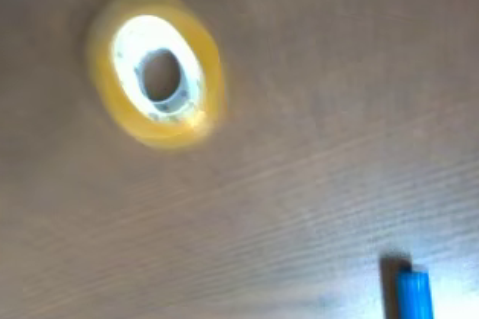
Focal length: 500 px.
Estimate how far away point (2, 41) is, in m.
0.213
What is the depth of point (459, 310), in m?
0.232
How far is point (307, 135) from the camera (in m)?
0.222
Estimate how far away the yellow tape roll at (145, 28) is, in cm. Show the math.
Physical size ≈ 5.0 cm
Edges: (102, 96), (213, 43)
Apparent size = √((213 - 102)² + (96 - 43)²) = 123 px
Depth = focal length · physical size / apparent size = 500 · 5.0 / 123 = 20.3 cm
